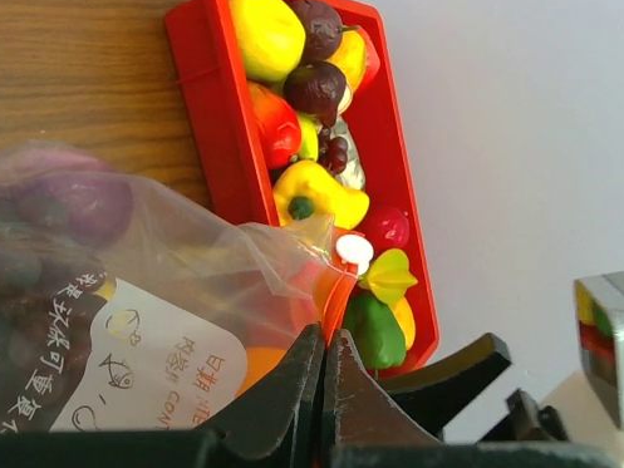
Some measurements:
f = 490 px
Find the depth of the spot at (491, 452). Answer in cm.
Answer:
Its depth is about 3.1 cm.
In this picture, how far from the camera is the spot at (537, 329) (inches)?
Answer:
26.3 in, roughly.
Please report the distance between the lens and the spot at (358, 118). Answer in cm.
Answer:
Approximately 61.8 cm.
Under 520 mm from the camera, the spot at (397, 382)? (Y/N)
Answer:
Y
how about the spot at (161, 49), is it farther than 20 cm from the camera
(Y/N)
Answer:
Y
